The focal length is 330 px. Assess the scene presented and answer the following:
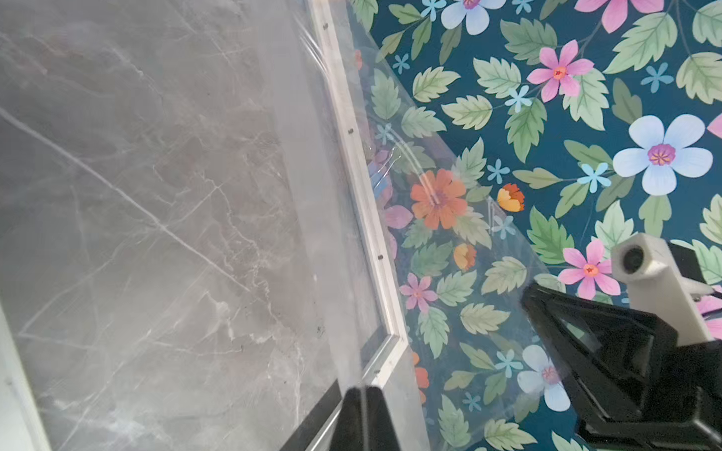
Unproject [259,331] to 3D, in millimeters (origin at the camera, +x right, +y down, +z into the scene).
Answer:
(-75, 73, 250)

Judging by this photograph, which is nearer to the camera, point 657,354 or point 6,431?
point 6,431

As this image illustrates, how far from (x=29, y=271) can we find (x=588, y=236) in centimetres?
52.2

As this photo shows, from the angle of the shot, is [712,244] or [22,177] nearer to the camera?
[22,177]

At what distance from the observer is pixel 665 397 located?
17.6cm

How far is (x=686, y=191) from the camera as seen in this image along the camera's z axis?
37.5 cm

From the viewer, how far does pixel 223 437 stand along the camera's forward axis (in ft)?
0.700

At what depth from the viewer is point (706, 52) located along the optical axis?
1.156 ft

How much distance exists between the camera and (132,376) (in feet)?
0.574

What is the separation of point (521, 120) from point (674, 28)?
0.174 meters

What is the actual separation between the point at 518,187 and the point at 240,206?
0.374 m

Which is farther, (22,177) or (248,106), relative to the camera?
(248,106)

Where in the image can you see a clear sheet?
(450, 234)

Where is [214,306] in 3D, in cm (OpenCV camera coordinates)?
(-9.6, 4.9, 22.1)

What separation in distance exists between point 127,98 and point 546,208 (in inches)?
18.28

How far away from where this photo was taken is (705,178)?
0.366 metres

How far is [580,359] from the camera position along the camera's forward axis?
7.87 inches

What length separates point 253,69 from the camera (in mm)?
289
